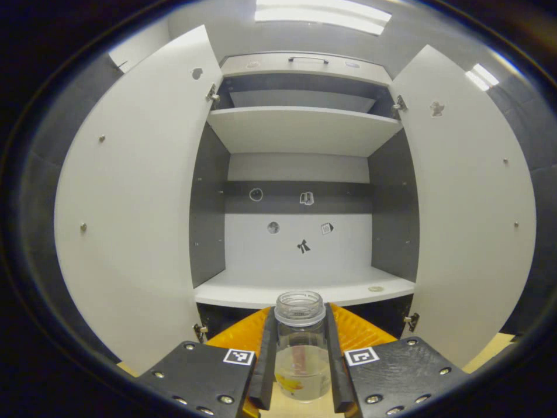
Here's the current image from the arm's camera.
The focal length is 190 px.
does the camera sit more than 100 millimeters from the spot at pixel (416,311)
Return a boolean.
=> true
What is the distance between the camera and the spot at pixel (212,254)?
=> 48.5 centimeters
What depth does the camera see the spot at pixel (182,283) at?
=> 29.2 centimeters
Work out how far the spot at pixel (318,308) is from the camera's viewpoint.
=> 11.7 centimeters
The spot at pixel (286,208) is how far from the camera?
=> 61.4 centimeters
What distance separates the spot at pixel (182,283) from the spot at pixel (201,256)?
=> 12.1 centimeters
